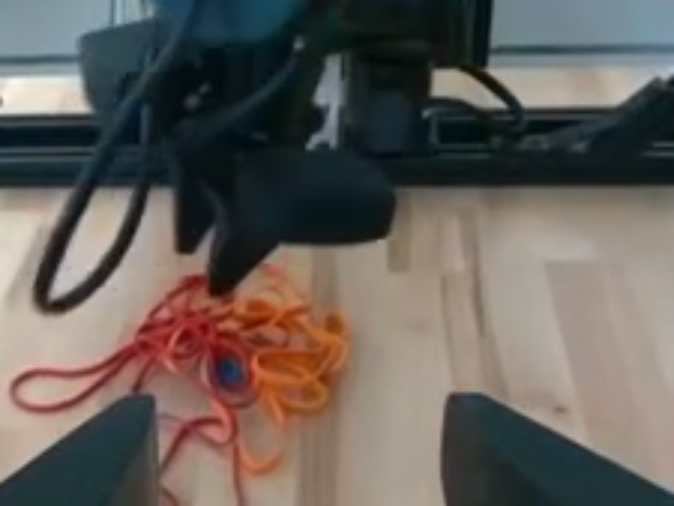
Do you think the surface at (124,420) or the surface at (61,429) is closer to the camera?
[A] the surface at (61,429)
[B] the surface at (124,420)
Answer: [B] the surface at (124,420)
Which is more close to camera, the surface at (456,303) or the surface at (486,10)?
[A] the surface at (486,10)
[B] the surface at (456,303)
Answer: [B] the surface at (456,303)
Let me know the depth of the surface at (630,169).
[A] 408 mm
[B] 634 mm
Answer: [B] 634 mm
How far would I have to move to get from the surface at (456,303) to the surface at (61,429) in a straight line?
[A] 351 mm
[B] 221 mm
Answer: [B] 221 mm
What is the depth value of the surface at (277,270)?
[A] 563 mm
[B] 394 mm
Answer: [A] 563 mm
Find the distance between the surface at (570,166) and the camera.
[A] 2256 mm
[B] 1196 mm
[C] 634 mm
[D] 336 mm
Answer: [C] 634 mm
